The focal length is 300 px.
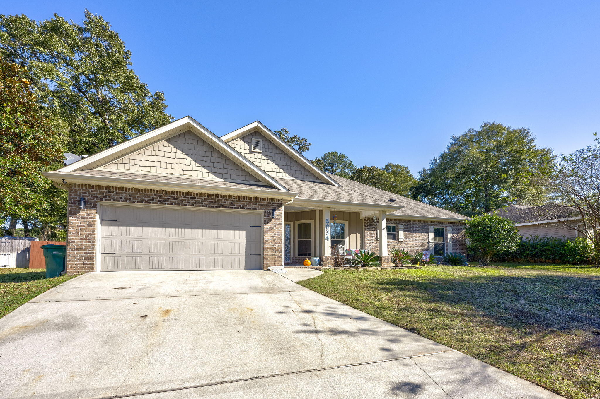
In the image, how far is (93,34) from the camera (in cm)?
2380

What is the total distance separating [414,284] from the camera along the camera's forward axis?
8.60m

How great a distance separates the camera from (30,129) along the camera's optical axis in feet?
32.9

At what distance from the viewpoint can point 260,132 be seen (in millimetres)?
15195

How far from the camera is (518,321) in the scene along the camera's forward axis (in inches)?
210

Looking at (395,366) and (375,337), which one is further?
(375,337)

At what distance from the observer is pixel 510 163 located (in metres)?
34.9

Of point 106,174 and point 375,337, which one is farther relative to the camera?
point 106,174

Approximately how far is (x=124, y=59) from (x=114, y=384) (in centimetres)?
2853

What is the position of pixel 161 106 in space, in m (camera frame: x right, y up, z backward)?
(-11.73, 7.86, -25.75)

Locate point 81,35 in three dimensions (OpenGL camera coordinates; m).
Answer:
(-16.96, 12.74, -23.64)

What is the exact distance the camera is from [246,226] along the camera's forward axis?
34.6 ft

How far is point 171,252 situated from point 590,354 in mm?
9719

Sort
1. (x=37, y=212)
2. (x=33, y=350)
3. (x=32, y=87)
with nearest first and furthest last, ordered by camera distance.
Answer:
(x=33, y=350)
(x=37, y=212)
(x=32, y=87)

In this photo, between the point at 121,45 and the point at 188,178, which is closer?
the point at 188,178

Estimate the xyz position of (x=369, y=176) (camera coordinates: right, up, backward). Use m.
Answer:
(9.17, 3.08, -39.97)

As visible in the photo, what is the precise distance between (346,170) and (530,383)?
41.7 m

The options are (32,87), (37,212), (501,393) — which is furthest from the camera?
(32,87)

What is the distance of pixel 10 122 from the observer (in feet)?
30.6

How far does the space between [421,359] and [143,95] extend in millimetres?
28271

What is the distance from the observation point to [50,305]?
223 inches

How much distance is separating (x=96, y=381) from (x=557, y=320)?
7025 millimetres

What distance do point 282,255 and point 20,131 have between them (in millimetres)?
9574
